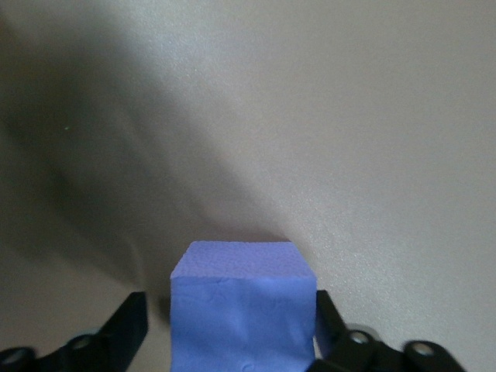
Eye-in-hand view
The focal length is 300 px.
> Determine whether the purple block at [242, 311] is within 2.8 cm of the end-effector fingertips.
no
